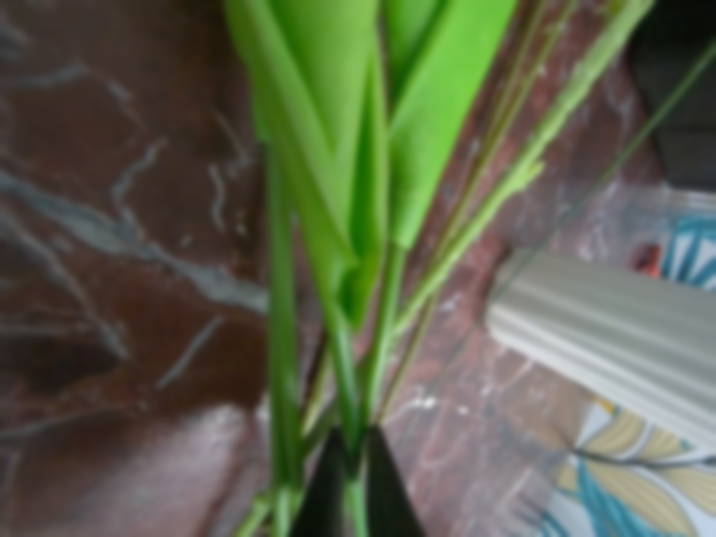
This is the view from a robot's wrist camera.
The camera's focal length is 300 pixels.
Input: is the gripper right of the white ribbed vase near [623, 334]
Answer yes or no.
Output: No
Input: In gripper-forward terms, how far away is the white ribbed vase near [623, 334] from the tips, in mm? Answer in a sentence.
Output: The approach depth from the fingertips to the white ribbed vase near [623, 334] is about 37 mm.
